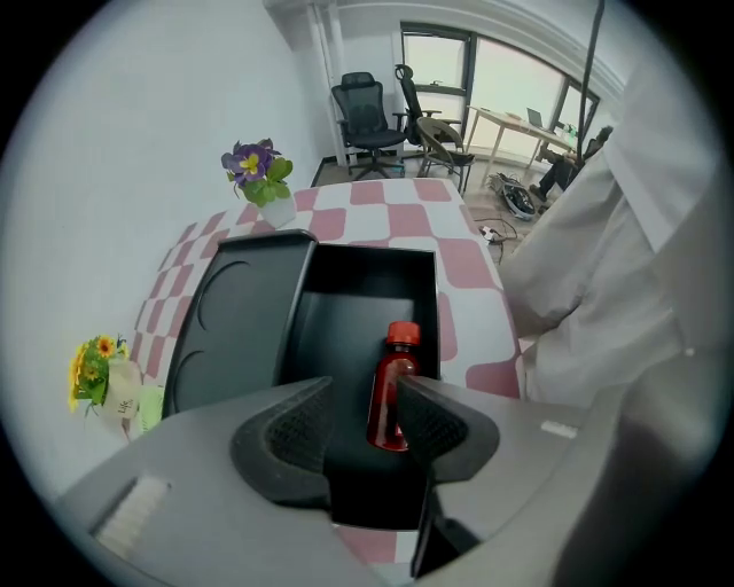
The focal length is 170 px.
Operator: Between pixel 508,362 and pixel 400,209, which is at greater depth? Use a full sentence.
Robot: Between pixel 508,362 and pixel 400,209, the object deeper in the scene is pixel 400,209.
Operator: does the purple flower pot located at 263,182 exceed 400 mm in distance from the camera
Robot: no
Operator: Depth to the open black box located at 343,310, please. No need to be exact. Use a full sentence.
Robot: The open black box located at 343,310 has a depth from the camera of 203 mm.
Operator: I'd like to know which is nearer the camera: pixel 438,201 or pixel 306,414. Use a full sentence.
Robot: Between pixel 438,201 and pixel 306,414, the lens is nearest to pixel 306,414.
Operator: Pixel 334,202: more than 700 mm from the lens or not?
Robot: no
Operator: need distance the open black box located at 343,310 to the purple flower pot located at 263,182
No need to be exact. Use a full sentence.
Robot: Going straight from the open black box located at 343,310 to the purple flower pot located at 263,182 covers 213 mm.
